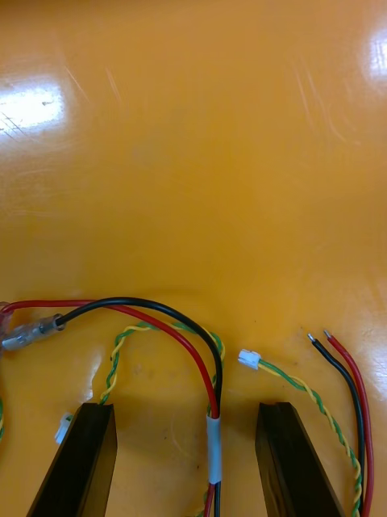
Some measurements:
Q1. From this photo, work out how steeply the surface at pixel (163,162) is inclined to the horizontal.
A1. about 0°

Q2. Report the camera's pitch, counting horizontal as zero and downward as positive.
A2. about 73°

